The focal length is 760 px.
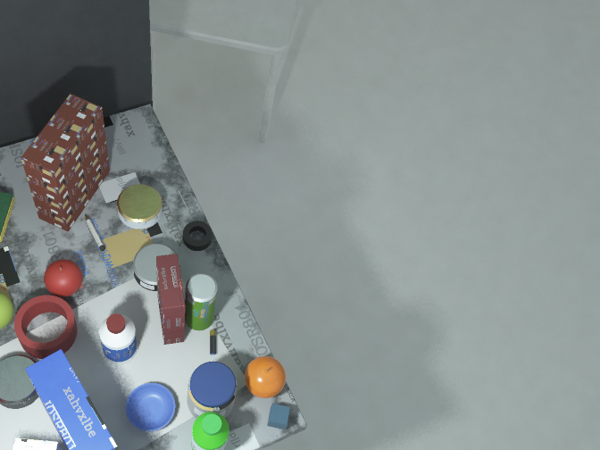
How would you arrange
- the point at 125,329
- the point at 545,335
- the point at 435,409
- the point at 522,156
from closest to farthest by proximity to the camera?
the point at 125,329, the point at 435,409, the point at 545,335, the point at 522,156

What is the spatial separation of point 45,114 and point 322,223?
3.716 ft

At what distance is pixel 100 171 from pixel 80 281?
0.762 ft

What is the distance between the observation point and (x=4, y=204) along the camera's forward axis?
1.401 meters

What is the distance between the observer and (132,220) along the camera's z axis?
1416mm

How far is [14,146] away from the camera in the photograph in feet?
4.905

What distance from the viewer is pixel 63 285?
131.0 centimetres

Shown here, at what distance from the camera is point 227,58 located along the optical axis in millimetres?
2731

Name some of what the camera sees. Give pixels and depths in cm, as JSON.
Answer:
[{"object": "bowl", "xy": [150, 407], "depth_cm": 127.7}, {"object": "pencil", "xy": [95, 233], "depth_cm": 141.7}, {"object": "box", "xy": [170, 298], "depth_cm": 121.1}, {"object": "jar", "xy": [212, 389], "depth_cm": 121.3}]

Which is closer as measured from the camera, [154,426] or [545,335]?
[154,426]

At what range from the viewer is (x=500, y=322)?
2.364 metres

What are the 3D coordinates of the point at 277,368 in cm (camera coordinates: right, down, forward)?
(-3.9, 24.1, 128.5)

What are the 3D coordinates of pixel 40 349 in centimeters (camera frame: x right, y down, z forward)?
(-43.2, 20.8, 125.3)

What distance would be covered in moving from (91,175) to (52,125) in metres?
0.149

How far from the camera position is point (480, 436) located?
217.6 cm

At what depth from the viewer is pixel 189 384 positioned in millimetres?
1229

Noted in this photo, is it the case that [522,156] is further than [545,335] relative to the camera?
Yes

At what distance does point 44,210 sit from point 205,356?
1.320ft
